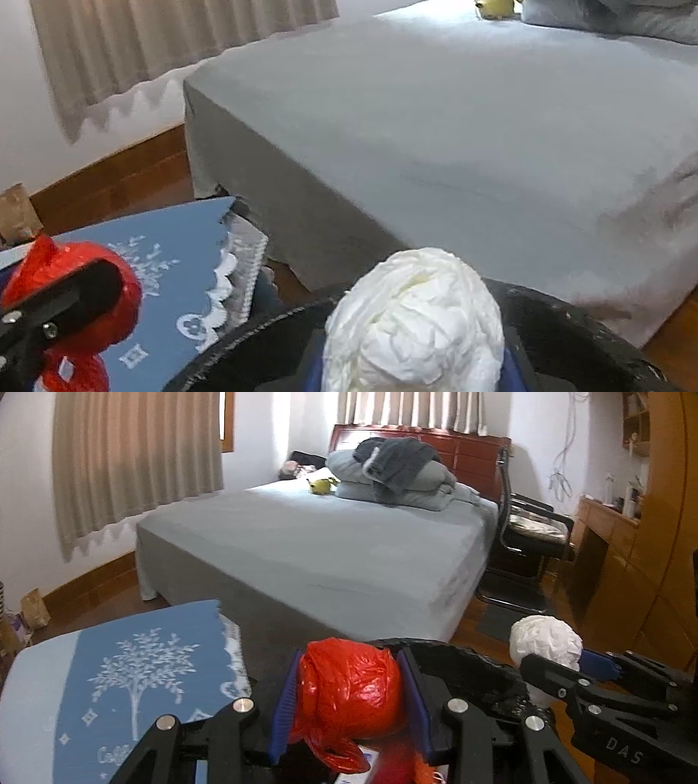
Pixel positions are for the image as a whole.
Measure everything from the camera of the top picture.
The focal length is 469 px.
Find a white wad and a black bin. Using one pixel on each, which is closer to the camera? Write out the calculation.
White wad: at (413, 372), depth ≈ 9.6 cm
Black bin: at (604, 334), depth ≈ 28.5 cm
Depths: 9.6 < 28.5
Answer: white wad
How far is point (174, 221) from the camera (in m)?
0.534
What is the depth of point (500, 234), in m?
0.516
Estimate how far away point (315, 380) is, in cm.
9.8
